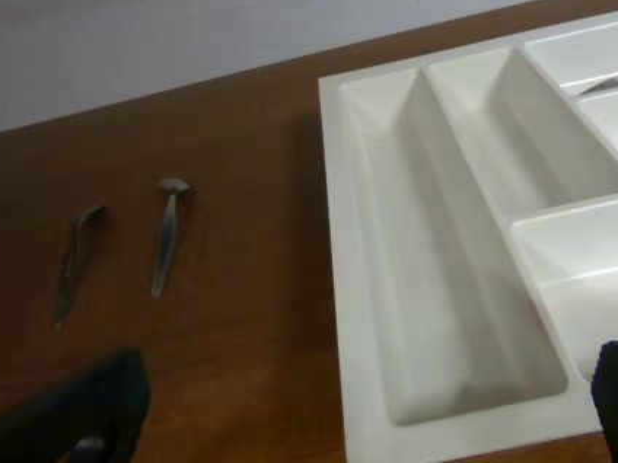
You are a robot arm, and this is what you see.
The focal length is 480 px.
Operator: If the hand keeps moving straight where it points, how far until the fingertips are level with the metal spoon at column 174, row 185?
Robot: 318 mm.
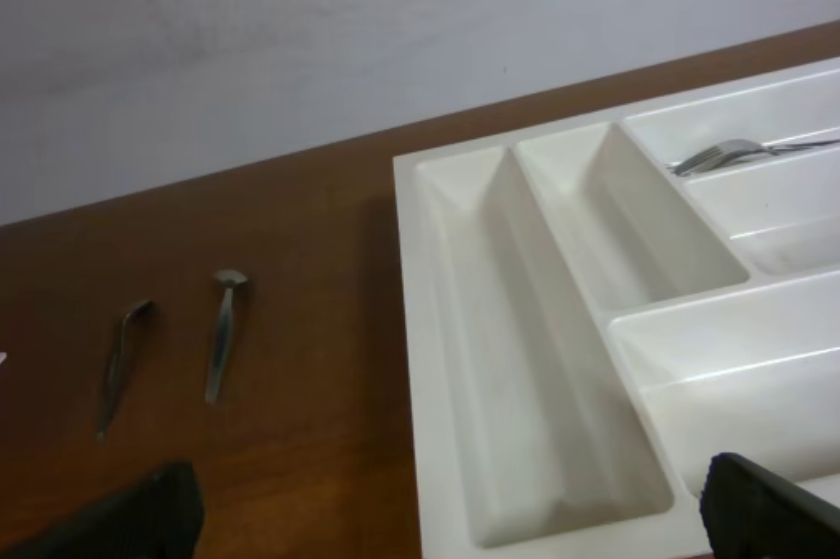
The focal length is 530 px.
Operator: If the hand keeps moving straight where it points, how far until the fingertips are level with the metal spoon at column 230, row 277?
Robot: 317 mm.
